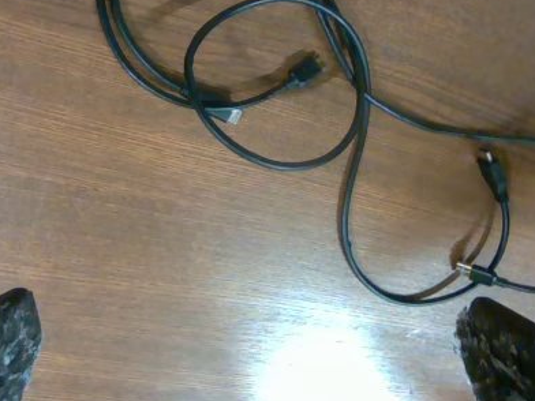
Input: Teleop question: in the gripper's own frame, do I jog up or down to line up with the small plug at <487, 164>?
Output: Down.
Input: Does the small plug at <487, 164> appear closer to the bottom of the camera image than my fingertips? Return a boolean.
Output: False.
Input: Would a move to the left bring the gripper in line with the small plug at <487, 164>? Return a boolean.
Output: False
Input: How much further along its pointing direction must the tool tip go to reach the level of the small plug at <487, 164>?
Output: About 0.267 m.
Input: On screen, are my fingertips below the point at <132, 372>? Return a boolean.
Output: False.
